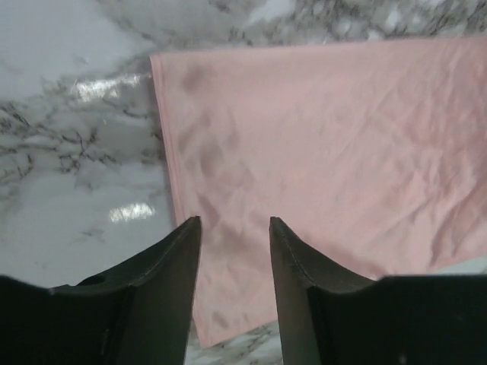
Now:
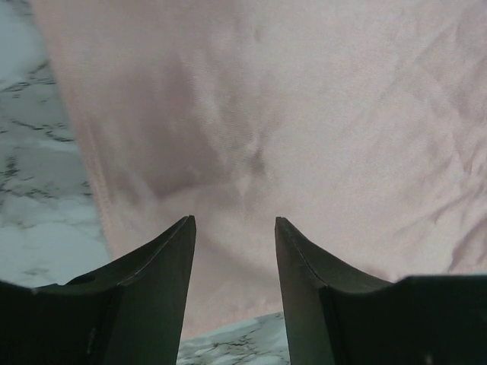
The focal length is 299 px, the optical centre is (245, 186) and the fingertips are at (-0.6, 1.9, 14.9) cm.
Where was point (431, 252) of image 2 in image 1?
[416, 248]
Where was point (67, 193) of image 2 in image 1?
[128, 159]
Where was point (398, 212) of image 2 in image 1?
[384, 216]
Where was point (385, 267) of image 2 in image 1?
[383, 263]
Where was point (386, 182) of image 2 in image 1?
[372, 192]
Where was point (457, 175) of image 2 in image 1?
[420, 184]
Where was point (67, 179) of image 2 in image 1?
[130, 148]
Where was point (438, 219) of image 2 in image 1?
[415, 220]
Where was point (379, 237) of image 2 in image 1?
[374, 237]
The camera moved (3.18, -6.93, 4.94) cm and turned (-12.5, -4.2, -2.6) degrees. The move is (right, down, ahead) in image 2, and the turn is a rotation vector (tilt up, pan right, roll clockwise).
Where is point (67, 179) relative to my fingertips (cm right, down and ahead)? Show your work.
Same point in image 1: (130, 148)
Lens distortion: small
With the camera's turn undone = (130, 148) rotated by (12.5, 4.2, 2.6) degrees = (152, 76)
Shift in y = 76 − 179 = -103 px
Pixels from centre = 76 − 186 = -110 px
Depth = (focal length × move down − pixels from centre × move ahead) / shift = (299 × (-6.93) − (-110) × 4.94) / (-103) = (-2072.07 − (-543.4)) / (-103) = -1528.67 / (-103) = 14.8 cm
Right of the camera = (x − centre x) × depth / focal length = (67 − 245) × 14.8 / 299 = -8.8 cm
Down from the camera = (y − centre y) × depth / focal length = (179 − 186) × 14.8 / 299 = -0.3 cm
From the fingertips = (right, down, depth) − fingertips = (-8.8, -0.3, 14.8) − (-0.6, 1.9, 14.9) = (-8.2, -2.2, -0.1) cm
Is that point where the fingertips would close? no
